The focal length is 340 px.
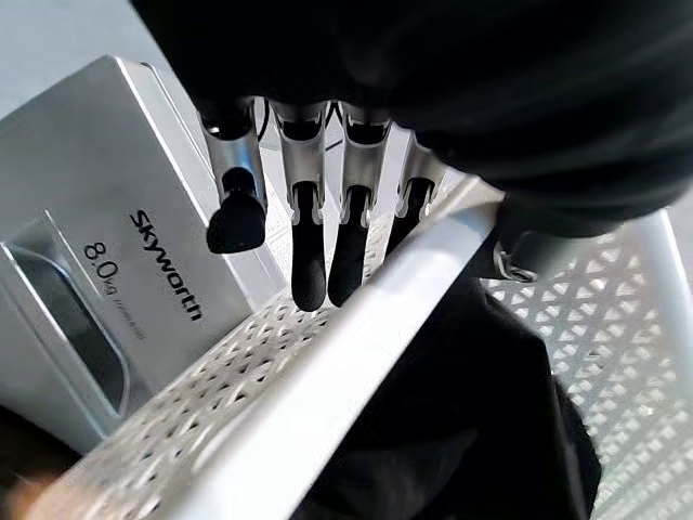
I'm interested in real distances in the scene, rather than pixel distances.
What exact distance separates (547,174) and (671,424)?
0.173 metres

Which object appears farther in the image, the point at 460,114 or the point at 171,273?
the point at 171,273

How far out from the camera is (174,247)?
0.176 m

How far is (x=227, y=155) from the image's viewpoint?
0.101 m

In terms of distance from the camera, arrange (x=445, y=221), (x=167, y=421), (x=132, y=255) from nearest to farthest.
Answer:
(x=445, y=221), (x=167, y=421), (x=132, y=255)

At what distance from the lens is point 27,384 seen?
19.1 cm

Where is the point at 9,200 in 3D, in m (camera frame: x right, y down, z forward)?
(-0.174, -0.040, 0.168)

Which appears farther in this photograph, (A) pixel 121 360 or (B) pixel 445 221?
(A) pixel 121 360

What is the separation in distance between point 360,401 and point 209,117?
79 mm

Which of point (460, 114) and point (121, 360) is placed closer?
point (460, 114)

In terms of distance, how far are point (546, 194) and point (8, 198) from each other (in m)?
0.236

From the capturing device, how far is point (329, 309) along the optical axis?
139 mm

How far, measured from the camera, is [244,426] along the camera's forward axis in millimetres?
62

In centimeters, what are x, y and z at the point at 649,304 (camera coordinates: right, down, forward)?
(11.8, 1.0, 13.6)

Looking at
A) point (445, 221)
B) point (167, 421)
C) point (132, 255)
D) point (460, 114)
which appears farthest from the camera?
point (132, 255)

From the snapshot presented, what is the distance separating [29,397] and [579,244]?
0.277 meters

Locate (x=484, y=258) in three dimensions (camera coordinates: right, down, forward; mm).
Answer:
(37, -6, 96)

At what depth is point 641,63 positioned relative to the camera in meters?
0.044

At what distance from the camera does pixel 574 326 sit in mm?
155

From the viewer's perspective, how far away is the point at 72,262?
0.175m

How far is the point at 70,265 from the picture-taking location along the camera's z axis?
17.6cm

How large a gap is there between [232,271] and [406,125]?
0.149m

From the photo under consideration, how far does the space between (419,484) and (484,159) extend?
124mm
